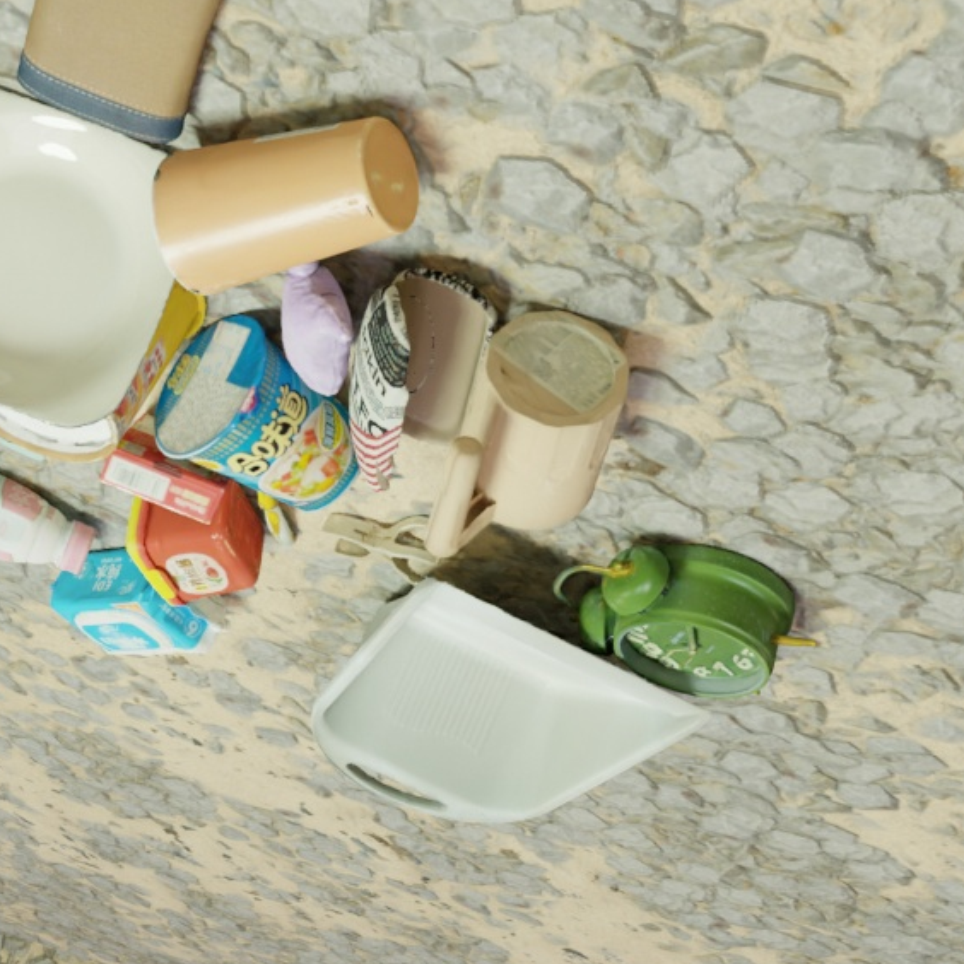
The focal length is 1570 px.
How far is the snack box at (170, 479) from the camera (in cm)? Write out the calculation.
Edges: (110, 454), (220, 503)
True span ≈ 7.9 cm
Span in pixels = √((220 − 110)² + (503 − 454)²) = 120 px
Depth = focal length × true span ÷ span in pixels = 1570 × 7.9 ÷ 120 = 103.4 cm
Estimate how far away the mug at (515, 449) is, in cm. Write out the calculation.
Edges: (529, 310), (453, 555)
True span ≈ 14.2 cm
Span in pixels = √((529 − 453)² + (555 − 310)²) = 257 px
Depth = focal length × true span ÷ span in pixels = 1570 × 14.2 ÷ 257 = 86.7 cm
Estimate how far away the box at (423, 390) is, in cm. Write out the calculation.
Edges: (452, 273), (372, 489)
True span ≈ 13.3 cm
Span in pixels = √((452 − 372)² + (489 − 273)²) = 230 px
Depth = focal length × true span ÷ span in pixels = 1570 × 13.3 ÷ 230 = 90.8 cm
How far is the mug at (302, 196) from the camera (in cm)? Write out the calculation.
Edges: (155, 230), (418, 178)
True span ≈ 13.7 cm
Span in pixels = √((418 − 155)² + (230 − 178)²) = 268 px
Depth = focal length × true span ÷ span in pixels = 1570 × 13.7 ÷ 268 = 80.3 cm
